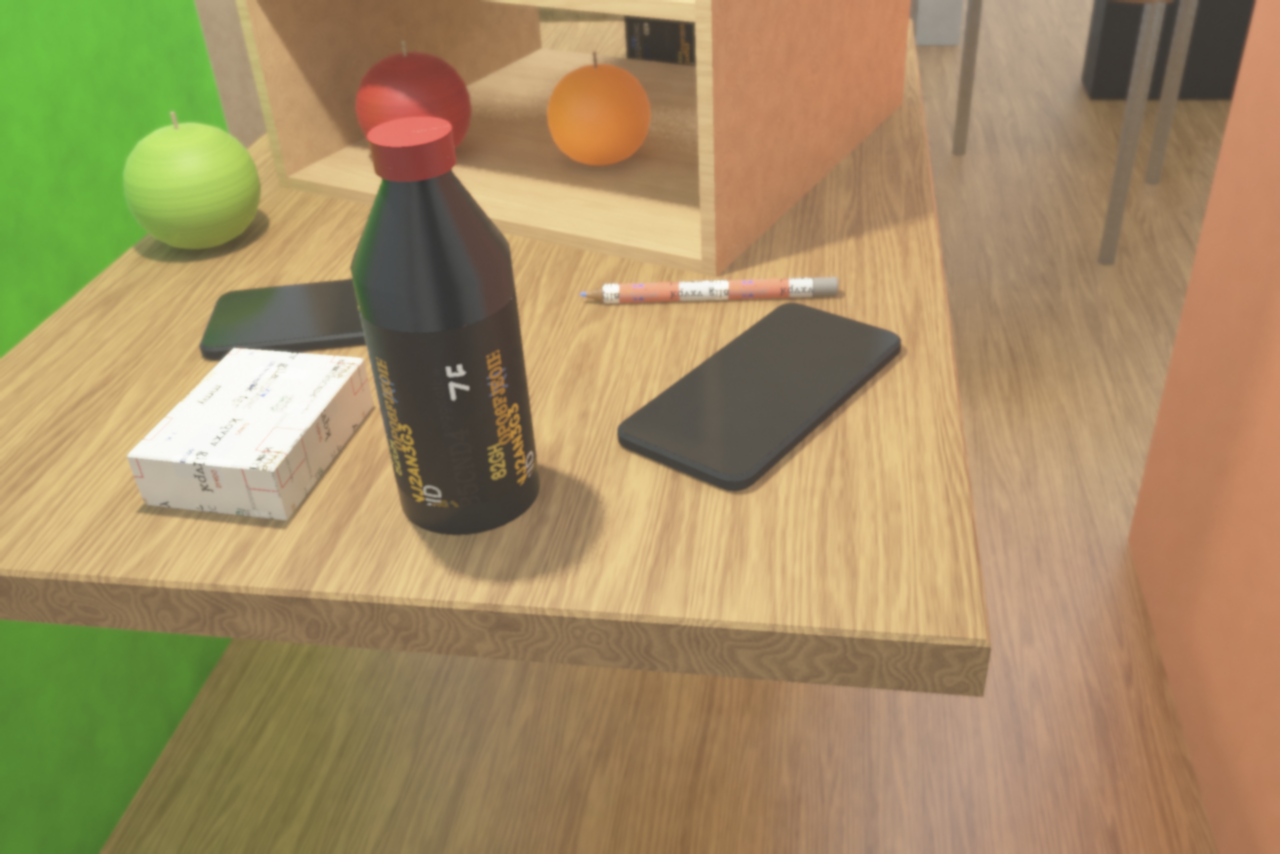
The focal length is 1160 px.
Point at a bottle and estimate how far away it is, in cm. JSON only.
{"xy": [443, 338], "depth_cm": 43.0}
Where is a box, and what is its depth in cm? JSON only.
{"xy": [253, 434], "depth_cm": 50.4}
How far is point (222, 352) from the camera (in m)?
0.610
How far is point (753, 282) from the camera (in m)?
0.634
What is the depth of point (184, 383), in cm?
59.7
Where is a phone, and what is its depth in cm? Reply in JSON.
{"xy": [759, 395], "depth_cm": 54.4}
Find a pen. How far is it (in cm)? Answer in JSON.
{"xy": [715, 290], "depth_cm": 63.4}
